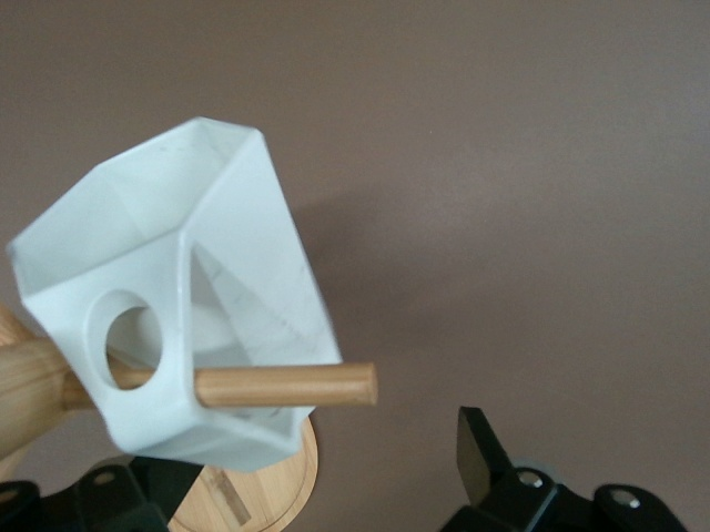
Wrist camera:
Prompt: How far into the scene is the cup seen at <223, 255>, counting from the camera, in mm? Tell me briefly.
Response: Around 116 mm.

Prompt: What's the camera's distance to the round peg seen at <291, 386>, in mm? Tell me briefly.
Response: It's roughly 99 mm from the lens.

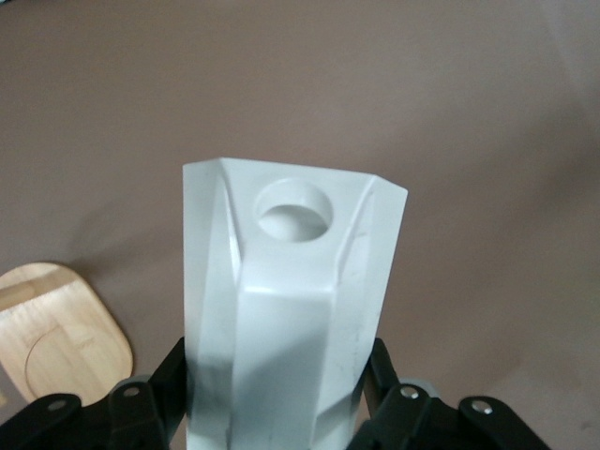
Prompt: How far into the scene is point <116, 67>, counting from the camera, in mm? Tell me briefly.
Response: Around 494 mm.

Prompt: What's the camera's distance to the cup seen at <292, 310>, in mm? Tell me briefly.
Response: It's roughly 109 mm from the lens.

